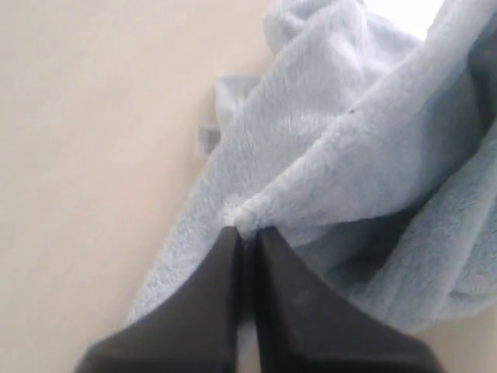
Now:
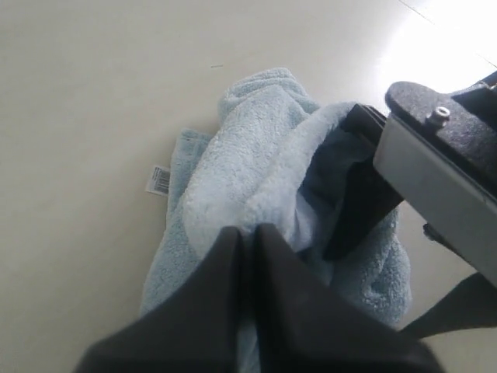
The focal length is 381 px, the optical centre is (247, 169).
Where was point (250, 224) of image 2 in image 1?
moved
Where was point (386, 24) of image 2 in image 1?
out of view
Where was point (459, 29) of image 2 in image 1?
out of view
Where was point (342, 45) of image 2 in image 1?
out of view
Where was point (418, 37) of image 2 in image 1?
out of view
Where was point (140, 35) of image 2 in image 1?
out of view
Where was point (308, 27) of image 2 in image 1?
out of view
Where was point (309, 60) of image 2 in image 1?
out of view
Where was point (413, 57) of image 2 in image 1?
out of view
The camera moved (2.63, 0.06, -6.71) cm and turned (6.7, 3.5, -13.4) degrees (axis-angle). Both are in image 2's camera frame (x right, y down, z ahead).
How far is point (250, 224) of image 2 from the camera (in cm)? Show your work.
Same point in image 1: it moved, so can't triangulate
Estimated depth ≈ 12.9 cm
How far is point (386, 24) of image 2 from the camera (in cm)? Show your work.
Same point in image 1: out of view, so can't triangulate
Estimated depth ≈ 63.4 cm
